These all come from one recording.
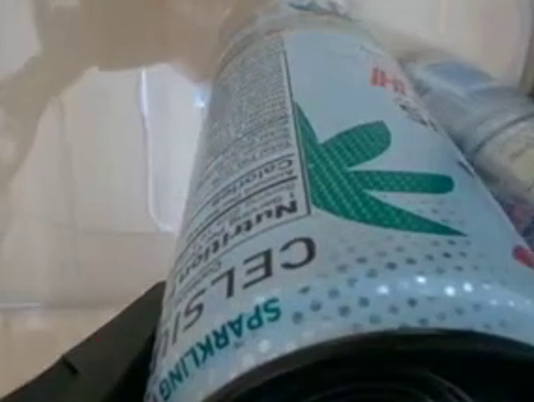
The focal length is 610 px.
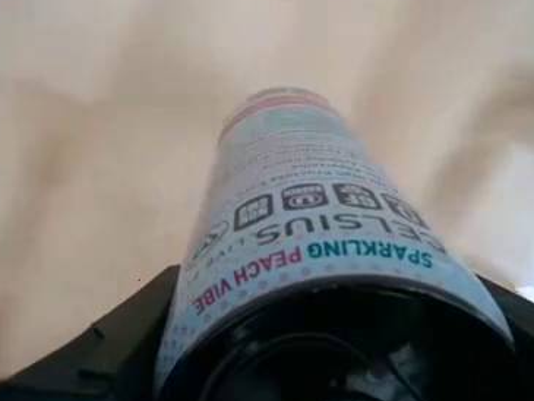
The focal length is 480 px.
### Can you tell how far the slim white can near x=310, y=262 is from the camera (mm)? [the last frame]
about 66 mm

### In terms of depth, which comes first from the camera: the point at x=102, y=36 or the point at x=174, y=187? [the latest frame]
the point at x=102, y=36

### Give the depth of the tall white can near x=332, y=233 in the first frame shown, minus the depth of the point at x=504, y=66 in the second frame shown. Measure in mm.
-263 mm

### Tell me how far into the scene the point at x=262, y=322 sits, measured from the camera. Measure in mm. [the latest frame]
about 64 mm

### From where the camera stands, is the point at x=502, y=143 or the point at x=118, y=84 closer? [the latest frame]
the point at x=118, y=84

